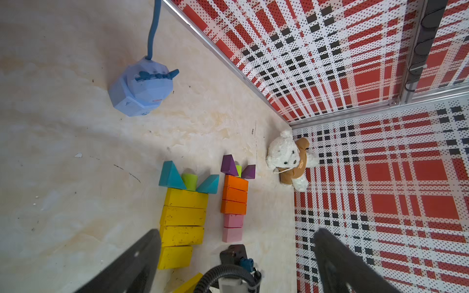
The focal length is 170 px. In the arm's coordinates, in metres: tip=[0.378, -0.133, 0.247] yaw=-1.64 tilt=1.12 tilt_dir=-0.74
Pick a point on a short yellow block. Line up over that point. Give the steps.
Short yellow block: pixel (184, 198)
Spot straight below the gripper: (106, 216)
Gap right in the picture: about 0.118 m
Gap up in the picture: about 0.024 m
Picture right, in the arm's axes = (cos(yaw), sin(yaw)) = (cos(-1.64), sin(-1.64)) = (-0.069, -0.998)
Picture up, in the arm's axes = (-sin(yaw), cos(yaw)) = (0.998, -0.069)
Move = gap right * picture right + gap up * picture up = 0.118 * (-0.069, -0.998) + 0.024 * (0.998, -0.069) = (0.016, -0.119) m
New position = tip + move = (0.378, -0.133) + (0.016, -0.119) = (0.394, -0.252) m
Distance to move = sqrt(0.016^2 + (-0.119)^2) = 0.120 m
Lined up already (within 0.02 m)? 0.120 >= 0.02, so no
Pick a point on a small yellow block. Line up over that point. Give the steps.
Small yellow block: pixel (175, 255)
Spot straight below the gripper: (106, 216)
Gap right in the picture: about 0.112 m
Gap up in the picture: about -0.066 m
Picture right, in the arm's axes = (cos(yaw), sin(yaw)) = (cos(-1.64), sin(-1.64)) = (-0.069, -0.998)
Picture up, in the arm's axes = (-sin(yaw), cos(yaw)) = (0.998, -0.069)
Move = gap right * picture right + gap up * picture up = 0.112 * (-0.069, -0.998) + (-0.066) * (0.998, -0.069) = (-0.074, -0.107) m
New position = tip + move = (0.378, -0.133) + (-0.074, -0.107) = (0.304, -0.240) m
Distance to move = sqrt((-0.074)^2 + (-0.107)^2) = 0.130 m
Lined up already (within 0.02 m)? 0.130 >= 0.02, so no
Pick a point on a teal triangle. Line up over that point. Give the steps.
Teal triangle: pixel (170, 178)
Spot straight below the gripper: (106, 216)
Gap right in the picture: about 0.072 m
Gap up in the picture: about 0.054 m
Picture right, in the arm's axes = (cos(yaw), sin(yaw)) = (cos(-1.64), sin(-1.64)) = (-0.069, -0.998)
Picture up, in the arm's axes = (-sin(yaw), cos(yaw)) = (0.998, -0.069)
Move = gap right * picture right + gap up * picture up = 0.072 * (-0.069, -0.998) + 0.054 * (0.998, -0.069) = (0.049, -0.076) m
New position = tip + move = (0.378, -0.133) + (0.049, -0.076) = (0.427, -0.209) m
Distance to move = sqrt(0.049^2 + (-0.076)^2) = 0.090 m
Lined up already (within 0.02 m)? 0.090 >= 0.02, so no
